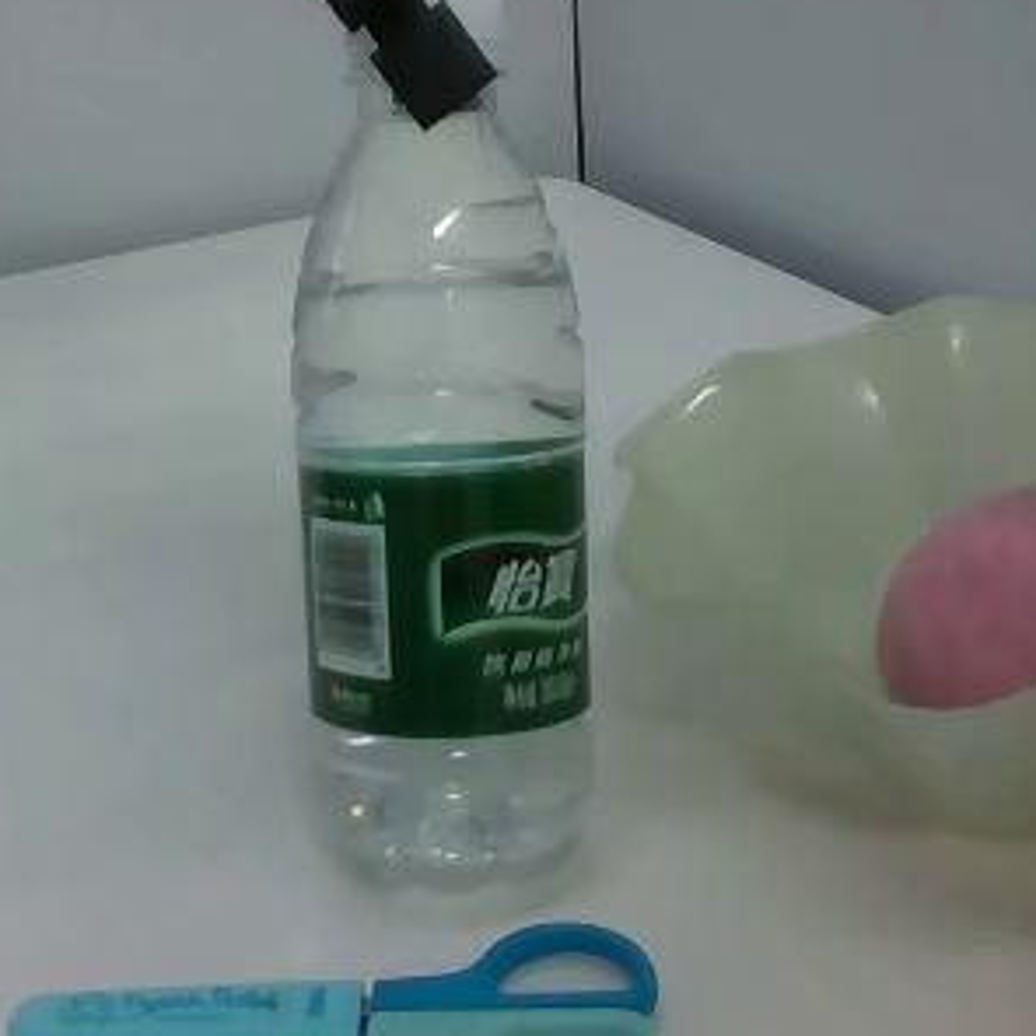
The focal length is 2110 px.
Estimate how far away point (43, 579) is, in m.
0.608
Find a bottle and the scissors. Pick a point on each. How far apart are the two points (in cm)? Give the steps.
Bottle: pixel (439, 355), depth ≈ 42.0 cm
Scissors: pixel (418, 1027), depth ≈ 39.7 cm
Difference in the image plane ≈ 12.7 cm
Depth difference = 42.0 − 39.7 = 2.3 cm
Straight-line distance = √(difference in the image plane² + depth difference²) = √(12.7² + 2.3²) = 12.9 cm
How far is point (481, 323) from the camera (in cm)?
41.8
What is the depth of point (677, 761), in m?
0.491
